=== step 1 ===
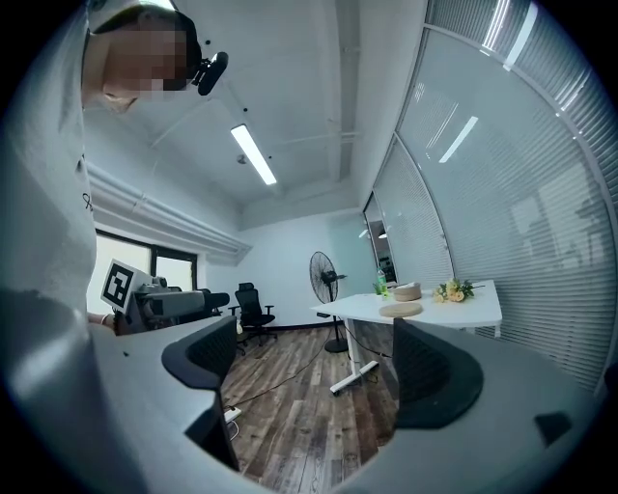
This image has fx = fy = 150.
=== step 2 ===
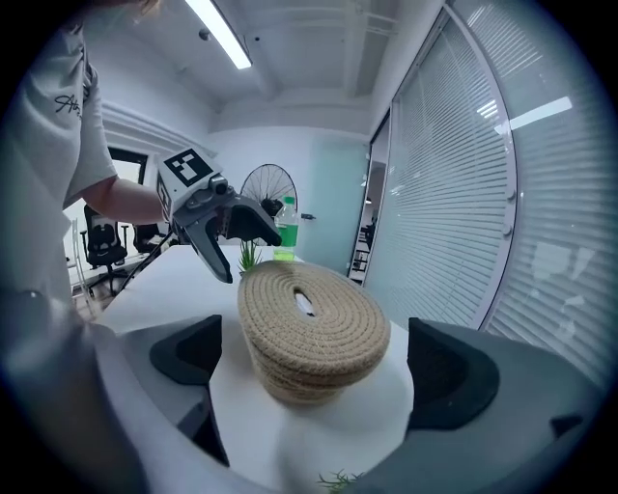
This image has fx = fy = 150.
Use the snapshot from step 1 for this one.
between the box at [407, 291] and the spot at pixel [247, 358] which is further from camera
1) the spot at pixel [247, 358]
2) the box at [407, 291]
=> 1
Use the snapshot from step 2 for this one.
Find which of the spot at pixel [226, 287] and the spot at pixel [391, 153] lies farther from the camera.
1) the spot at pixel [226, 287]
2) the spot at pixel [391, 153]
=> 2
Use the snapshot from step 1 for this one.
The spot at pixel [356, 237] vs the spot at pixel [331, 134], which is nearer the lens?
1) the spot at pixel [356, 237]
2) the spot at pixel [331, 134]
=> 2
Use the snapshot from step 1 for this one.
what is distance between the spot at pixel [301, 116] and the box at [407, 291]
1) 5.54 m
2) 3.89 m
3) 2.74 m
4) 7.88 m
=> 3
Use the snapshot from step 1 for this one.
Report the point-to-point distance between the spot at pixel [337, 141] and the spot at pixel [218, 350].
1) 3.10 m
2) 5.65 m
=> 1
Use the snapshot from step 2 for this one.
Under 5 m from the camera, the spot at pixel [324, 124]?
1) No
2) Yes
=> 2
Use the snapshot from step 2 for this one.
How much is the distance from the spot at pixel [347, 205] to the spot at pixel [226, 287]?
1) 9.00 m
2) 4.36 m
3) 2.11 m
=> 3
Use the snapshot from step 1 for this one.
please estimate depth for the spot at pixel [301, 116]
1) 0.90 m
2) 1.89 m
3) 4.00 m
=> 2
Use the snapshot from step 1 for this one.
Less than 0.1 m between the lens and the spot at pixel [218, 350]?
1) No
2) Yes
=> 2
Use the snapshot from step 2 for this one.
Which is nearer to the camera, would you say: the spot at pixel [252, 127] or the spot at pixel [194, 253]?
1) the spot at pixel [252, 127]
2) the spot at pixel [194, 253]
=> 2
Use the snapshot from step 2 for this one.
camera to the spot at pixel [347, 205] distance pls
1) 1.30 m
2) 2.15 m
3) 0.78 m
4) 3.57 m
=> 2
